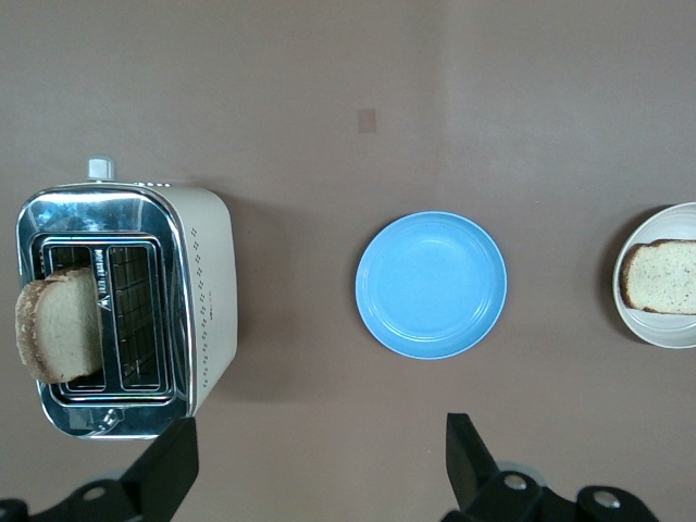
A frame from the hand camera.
Input: Is the gripper pointing at the plate seen at (x=431, y=282) tightly enough, meaning within 50 millimetres? Answer yes or no.
Output: No.
Input: Side of the top bread slice seen at (x=59, y=321) with respect to the end effector: left or right?
Output: Left.
Input: Measure the gap from the fingertips to the toaster seen at (x=156, y=244). (in mm)
Output: 280 millimetres.
Input: Report the depth value at the plate seen at (x=431, y=282). (in mm)
Output: 565 millimetres.
